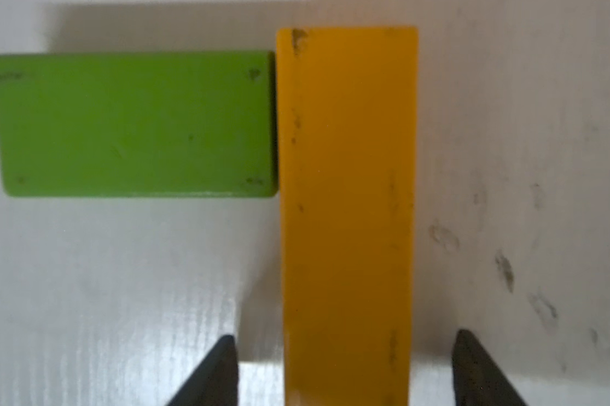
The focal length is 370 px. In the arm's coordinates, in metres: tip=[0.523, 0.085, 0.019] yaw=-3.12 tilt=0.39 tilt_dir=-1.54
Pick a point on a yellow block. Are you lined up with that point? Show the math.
Yellow block: pixel (319, 110)
Where the gripper would land: (335, 359)
Error right in the picture ~ -0.003 m
Error up in the picture ~ 0.059 m
Picture right, in the arm's axes = (cos(yaw), sin(yaw)) = (cos(-3.12), sin(-3.12)) = (-1.000, -0.022)
Picture up, in the arm's axes = (-sin(yaw), cos(yaw)) = (0.022, -1.000)
Move = error right * picture right + error up * picture up = -0.003 * (-1.000, -0.022) + 0.059 * (0.022, -1.000) = (0.004, -0.059) m
Goal = tip + move = (0.523, 0.085) + (0.004, -0.059) = (0.527, 0.026) m
Length of the move = sqrt(0.004**2 + (-0.059)**2) = 0.059 m
Lined up (within 0.02 m)? 0.059 >= 0.02, so no
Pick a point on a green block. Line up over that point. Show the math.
Green block: pixel (111, 125)
Where the gripper would land: (335, 359)
Error right in the picture ~ -0.045 m
Error up in the picture ~ 0.056 m
Picture right, in the arm's axes = (cos(yaw), sin(yaw)) = (cos(-3.12), sin(-3.12)) = (-1.000, -0.022)
Picture up, in the arm's axes = (-sin(yaw), cos(yaw)) = (0.022, -1.000)
Move = error right * picture right + error up * picture up = -0.045 * (-1.000, -0.022) + 0.056 * (0.022, -1.000) = (0.046, -0.055) m
Goal = tip + move = (0.523, 0.085) + (0.046, -0.055) = (0.569, 0.030) m
Length of the move = sqrt(0.046**2 + (-0.055)**2) = 0.072 m
Lined up to begin with (within 0.02 m)? 0.072 >= 0.02, so no
